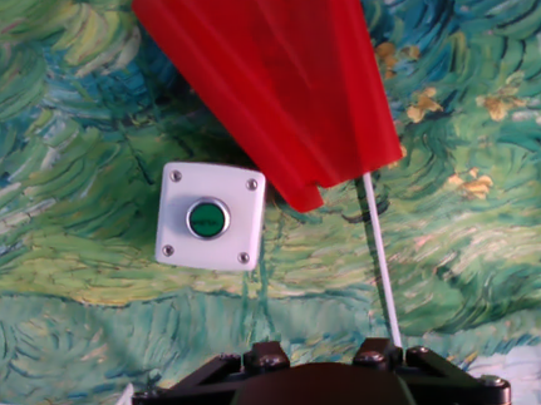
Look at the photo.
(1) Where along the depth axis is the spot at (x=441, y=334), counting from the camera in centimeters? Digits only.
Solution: 47.7
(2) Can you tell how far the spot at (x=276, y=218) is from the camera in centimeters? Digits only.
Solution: 47.4
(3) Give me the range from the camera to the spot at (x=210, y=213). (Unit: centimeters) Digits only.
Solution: 39.1
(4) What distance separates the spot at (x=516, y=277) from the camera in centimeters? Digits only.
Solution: 46.8
